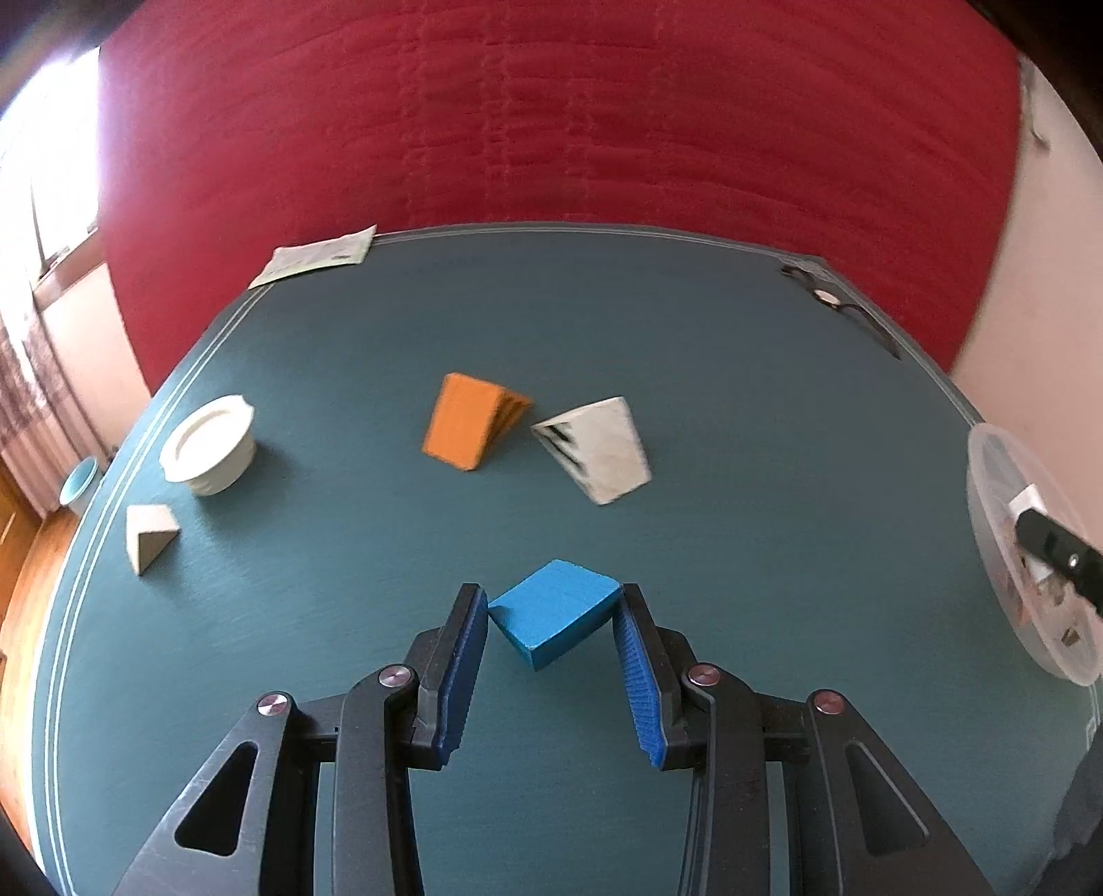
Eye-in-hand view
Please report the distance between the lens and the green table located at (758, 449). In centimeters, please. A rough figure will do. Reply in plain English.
The distance from the camera to the green table located at (758, 449) is 21 centimeters.
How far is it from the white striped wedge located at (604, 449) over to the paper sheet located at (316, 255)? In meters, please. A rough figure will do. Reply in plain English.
In the real scene, the white striped wedge located at (604, 449) and the paper sheet located at (316, 255) are separated by 0.43 meters, point to point.
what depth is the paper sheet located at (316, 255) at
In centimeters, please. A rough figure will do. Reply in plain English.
In camera coordinates, the paper sheet located at (316, 255) has a depth of 38 centimeters.
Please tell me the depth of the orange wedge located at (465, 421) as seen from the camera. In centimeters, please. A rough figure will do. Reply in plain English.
Along the camera's viewing axis, the orange wedge located at (465, 421) is 19 centimeters out.
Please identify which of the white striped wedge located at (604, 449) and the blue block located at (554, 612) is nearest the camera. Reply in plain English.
Of the white striped wedge located at (604, 449) and the blue block located at (554, 612), nearest the camera position is the blue block.
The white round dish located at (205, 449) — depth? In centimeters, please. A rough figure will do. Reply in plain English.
The depth of the white round dish located at (205, 449) is 17 centimeters.
